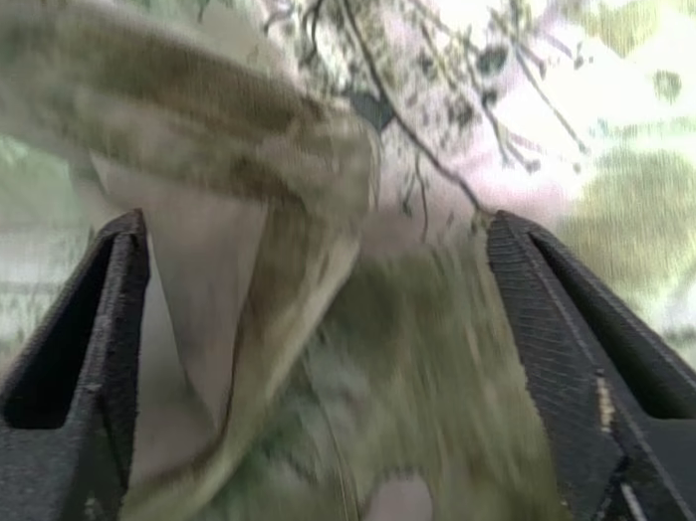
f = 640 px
(1) Compute the depth of pixel (x=350, y=74) in camera coordinates. Give it in millimeters.
Solution: 207 mm
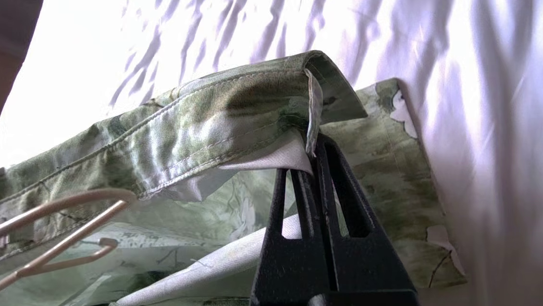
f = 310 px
(2) Compute the depth of pixel (x=374, y=153) in camera coordinates. Give it in millimeters.
Solution: 270 mm
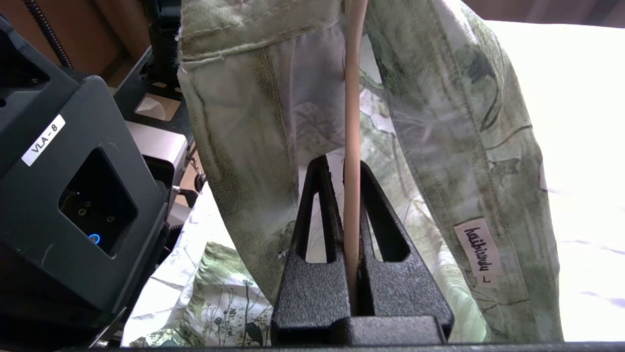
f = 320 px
(3) Compute the depth of pixel (x=61, y=72) in camera coordinates. Give it in millimeters.
Solution: 213 mm
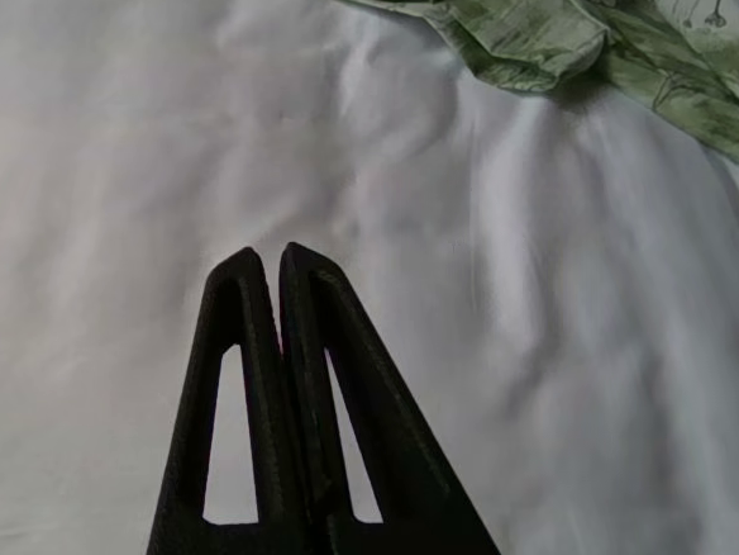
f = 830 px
(4) Compute the depth of pixel (x=129, y=203) in camera coordinates. Give it in millimeters.
Solution: 364 mm
